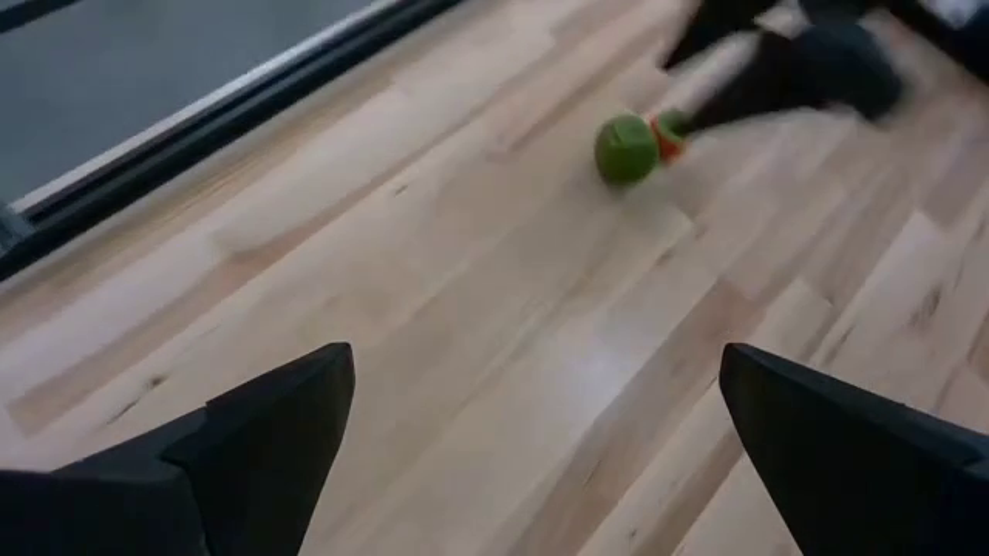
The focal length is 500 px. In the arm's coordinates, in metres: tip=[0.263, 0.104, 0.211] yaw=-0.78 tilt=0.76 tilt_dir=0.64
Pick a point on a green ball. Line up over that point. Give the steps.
Green ball: at (626, 153)
Where the gripper would land: (467, 451)
Offset right in the image ≈ 0.108 m
Offset up in the image ≈ 0.202 m
Image right, in the arm's axes = (cos(yaw), sin(yaw)) = (cos(-0.78), sin(-0.78)) = (0.711, -0.703)
Image up, in the arm's axes = (-sin(yaw), cos(yaw)) = (0.703, 0.711)
Move = offset right × image right + offset up × image up = 0.108 × (0.711, -0.703) + 0.202 × (0.703, 0.711) = (0.219, 0.068) m
Target = tip + move = (0.263, 0.104) + (0.219, 0.068) = (0.482, 0.172) m
Length of the move = √(0.219² + 0.068²) = 0.229 m
Lined up before the move (within 0.02 m)? 0.229 ≥ 0.02, so no
